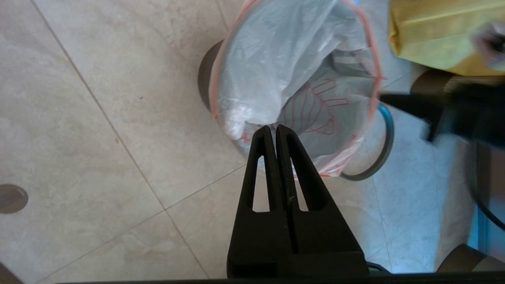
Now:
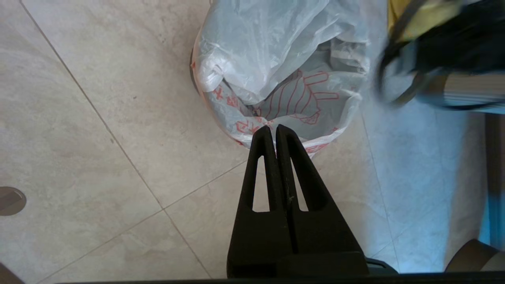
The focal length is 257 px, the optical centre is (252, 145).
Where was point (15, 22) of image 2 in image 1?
[25, 19]
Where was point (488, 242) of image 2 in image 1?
[476, 247]
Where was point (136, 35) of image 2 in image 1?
[145, 36]
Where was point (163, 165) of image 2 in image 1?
[166, 166]
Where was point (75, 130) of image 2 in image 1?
[80, 129]
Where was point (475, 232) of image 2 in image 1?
[464, 237]
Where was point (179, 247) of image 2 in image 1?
[179, 248]
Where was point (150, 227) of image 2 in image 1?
[151, 228]
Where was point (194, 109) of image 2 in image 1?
[199, 111]
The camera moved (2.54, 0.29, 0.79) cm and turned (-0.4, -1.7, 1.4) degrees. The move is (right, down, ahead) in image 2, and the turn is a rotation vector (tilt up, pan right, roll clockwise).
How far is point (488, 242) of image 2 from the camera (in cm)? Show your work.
In image 1: (476, 247)
Lens distortion: small
Corrected for the turn = (476, 247) rotated by (0.4, 1.7, -1.4) degrees = (492, 242)
Disparity in x = 492 − 488 = 4 px, too small to triangulate
Depth ≈ 121.9 cm
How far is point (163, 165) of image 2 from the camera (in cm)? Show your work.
In image 1: (166, 166)
Lens distortion: small
Corrected for the turn = (166, 166) rotated by (0.4, 1.7, -1.4) degrees = (175, 166)
Disparity in x = 175 − 163 = 12 px
Pixels from centre = 175 − 252 = -77 px
Depth = (focal length × move right − pixels from centre × move ahead) / disparity = (257 × 2.54 − (-77) × 0.79) / 12 = (652.78 − (-60.83)) / 12 = 713.61 / 12 = 59.5 cm
